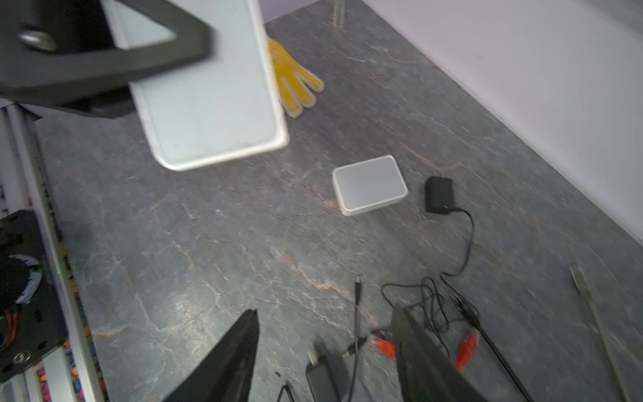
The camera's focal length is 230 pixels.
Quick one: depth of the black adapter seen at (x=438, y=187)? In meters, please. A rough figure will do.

Approximately 0.34 m.

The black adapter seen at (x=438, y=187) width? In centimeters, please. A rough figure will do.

Approximately 4 cm.

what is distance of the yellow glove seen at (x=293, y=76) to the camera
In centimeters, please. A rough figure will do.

Approximately 44 cm.

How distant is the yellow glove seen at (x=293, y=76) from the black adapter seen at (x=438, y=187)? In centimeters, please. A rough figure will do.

Approximately 33 cm.

